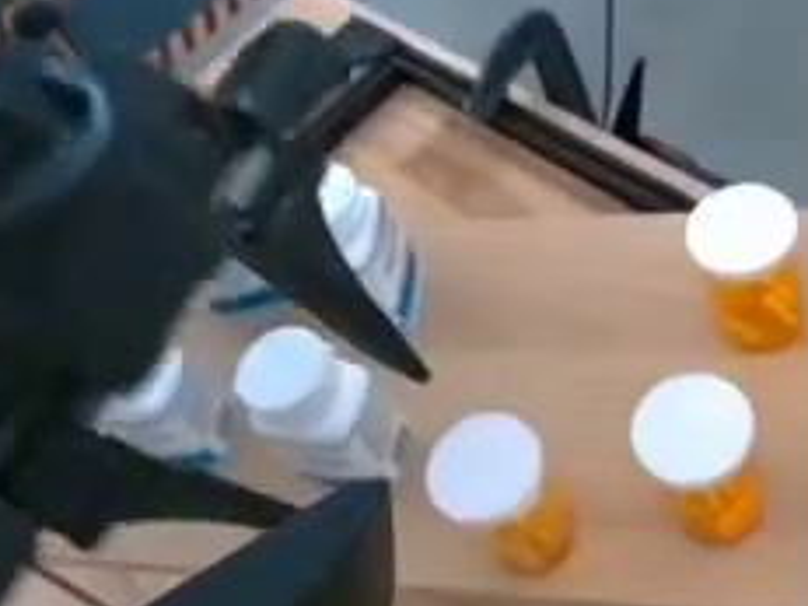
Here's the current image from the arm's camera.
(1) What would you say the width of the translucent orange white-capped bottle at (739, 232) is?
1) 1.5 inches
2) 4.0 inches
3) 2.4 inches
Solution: 1)
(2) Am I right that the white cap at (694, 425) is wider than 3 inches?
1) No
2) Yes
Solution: 1)
